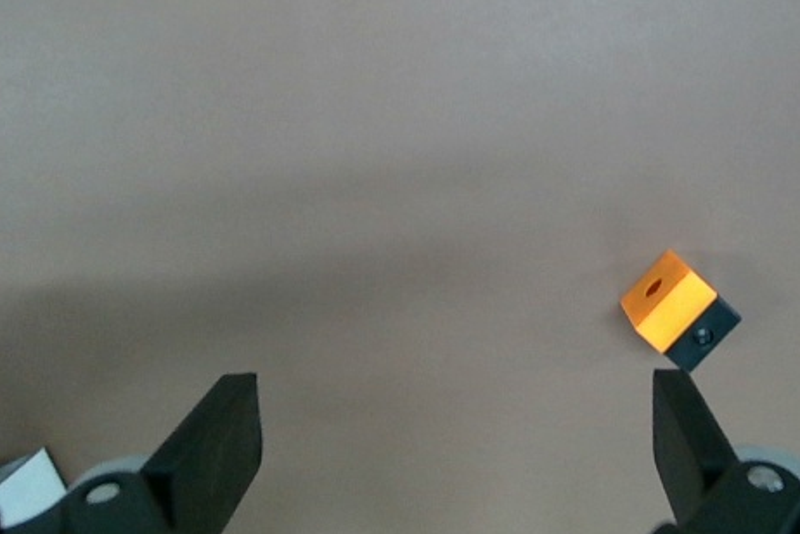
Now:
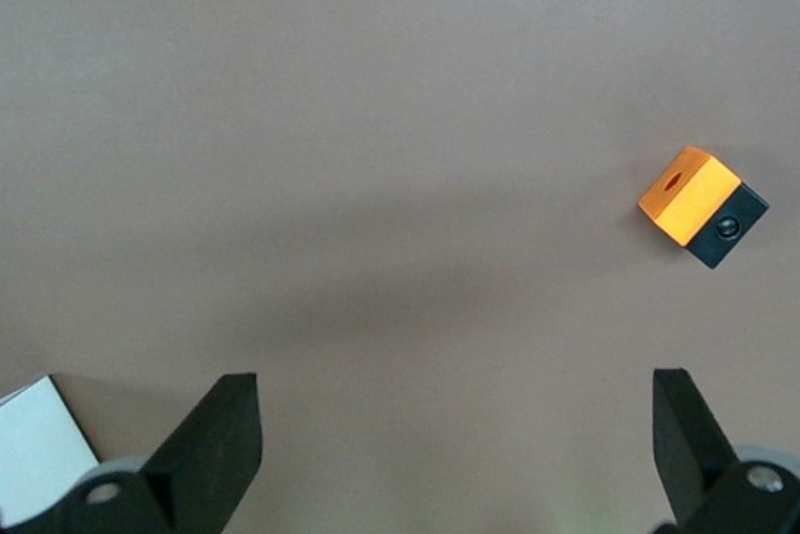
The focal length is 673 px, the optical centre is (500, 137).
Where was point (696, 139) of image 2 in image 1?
[677, 243]
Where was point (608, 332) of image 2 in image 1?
[587, 419]
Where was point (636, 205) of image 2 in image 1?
[618, 303]
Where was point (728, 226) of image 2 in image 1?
[703, 335]
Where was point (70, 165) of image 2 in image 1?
[78, 245]
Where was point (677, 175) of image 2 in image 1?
[658, 282]
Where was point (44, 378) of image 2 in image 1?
[40, 451]
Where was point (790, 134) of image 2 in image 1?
[763, 242]
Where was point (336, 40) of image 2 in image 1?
[342, 138]
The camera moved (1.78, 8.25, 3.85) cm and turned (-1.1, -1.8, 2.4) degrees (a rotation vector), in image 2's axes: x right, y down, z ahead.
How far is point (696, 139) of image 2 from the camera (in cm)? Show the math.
Same point in image 1: (677, 243)
Lens distortion: small
Corrected for the turn = (677, 243) rotated by (1.1, 1.8, -2.4) degrees = (703, 223)
Disparity in y = 223 - 139 = 84 px
Pixels from centre = 223 - 137 = 86 px
Depth = (focal length * move down - pixels from centre * move ahead) / disparity = (673 * 8.25 - 86 * 3.85) / 84 = (5552.25 - 331.1) / 84 = 5221.15 / 84 = 62.2 cm
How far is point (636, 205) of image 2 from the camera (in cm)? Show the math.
Same point in image 1: (618, 303)
Lens distortion: small
Corrected for the turn = (618, 303) rotated by (1.1, 1.8, -2.4) degrees = (646, 285)
Disparity in y = 285 - 205 = 80 px
Pixels from centre = 285 - 137 = 148 px
Depth = (focal length * move down - pixels from centre * move ahead) / disparity = (673 * 8.25 - 148 * 3.85) / 80 = (5552.25 - 569.8) / 80 = 4982.45 / 80 = 62.3 cm
